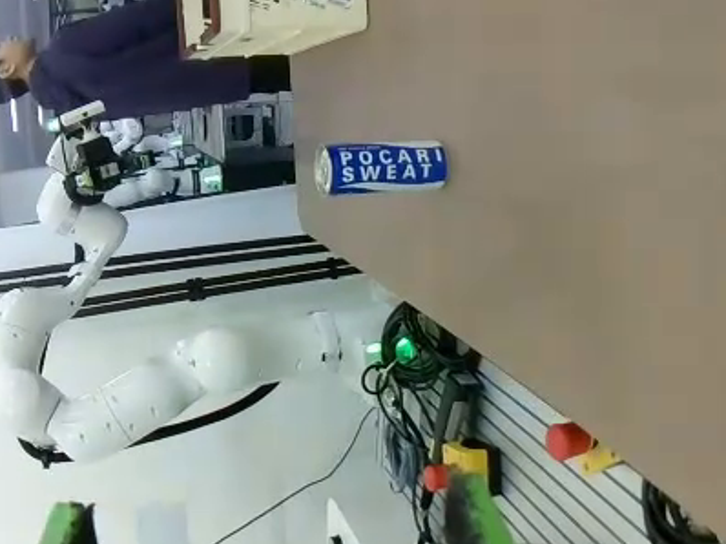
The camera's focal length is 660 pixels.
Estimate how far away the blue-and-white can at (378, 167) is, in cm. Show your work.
Real size ~ 13.8 cm
Edge pixels: (315, 170), (447, 164)
Size in pixels = sqrt((447 - 315)**2 + (170 - 164)**2) = 132 px
Distance = focal length * real size / size in pixels = 660 * 13.8 / 132 = 69.0 cm
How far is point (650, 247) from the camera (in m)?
0.394
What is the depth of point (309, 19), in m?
0.774
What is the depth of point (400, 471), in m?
1.229
